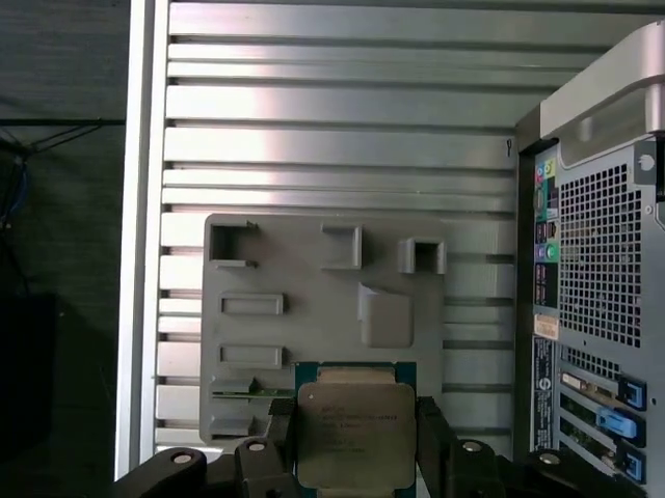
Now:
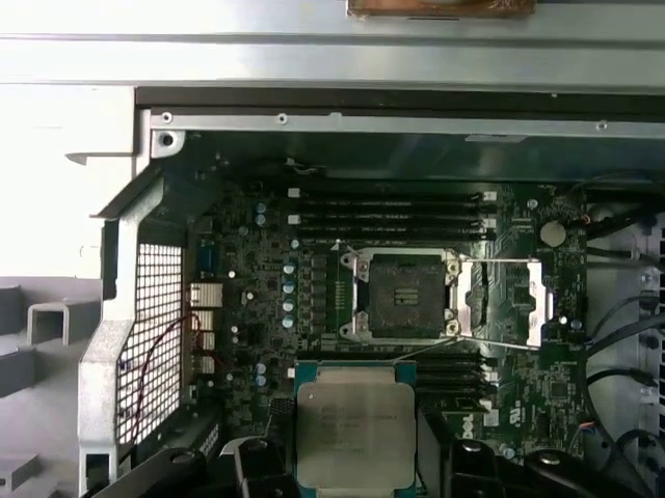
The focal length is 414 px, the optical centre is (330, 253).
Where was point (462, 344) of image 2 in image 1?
out of view
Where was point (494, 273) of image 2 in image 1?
out of view
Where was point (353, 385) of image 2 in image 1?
moved
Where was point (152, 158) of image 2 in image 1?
out of view
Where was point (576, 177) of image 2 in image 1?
out of view
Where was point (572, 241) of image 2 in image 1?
out of view
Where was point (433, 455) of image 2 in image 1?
on the gripper
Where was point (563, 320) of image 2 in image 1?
out of view
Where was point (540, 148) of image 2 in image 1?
out of view
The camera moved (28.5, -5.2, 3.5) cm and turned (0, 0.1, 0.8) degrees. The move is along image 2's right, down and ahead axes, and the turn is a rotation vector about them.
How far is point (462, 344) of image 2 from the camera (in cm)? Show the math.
Match in image 1: out of view, so can't triangulate
Depth by eye ≈ 32.2 cm
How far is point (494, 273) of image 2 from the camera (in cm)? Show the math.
Match in image 1: out of view, so can't triangulate
Depth by eye ≈ 32.4 cm
